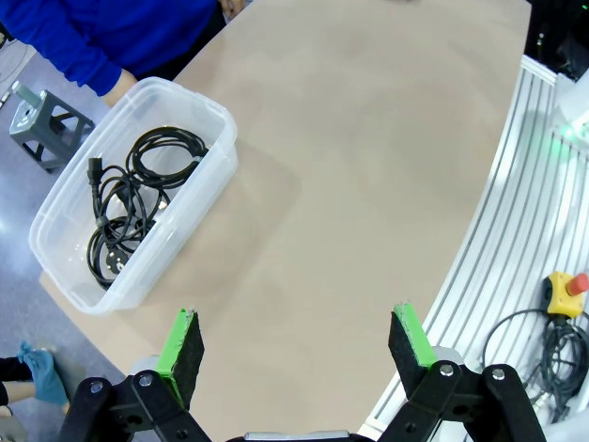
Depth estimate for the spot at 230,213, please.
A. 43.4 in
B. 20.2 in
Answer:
B. 20.2 in
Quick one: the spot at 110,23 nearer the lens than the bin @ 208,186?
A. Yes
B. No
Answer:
B. No
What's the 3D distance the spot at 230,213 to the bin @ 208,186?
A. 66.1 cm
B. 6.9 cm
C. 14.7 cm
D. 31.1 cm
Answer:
B. 6.9 cm
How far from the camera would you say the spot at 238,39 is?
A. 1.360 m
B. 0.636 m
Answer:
B. 0.636 m
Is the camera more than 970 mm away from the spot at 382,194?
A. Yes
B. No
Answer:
B. No
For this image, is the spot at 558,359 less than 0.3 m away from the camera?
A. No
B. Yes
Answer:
A. No
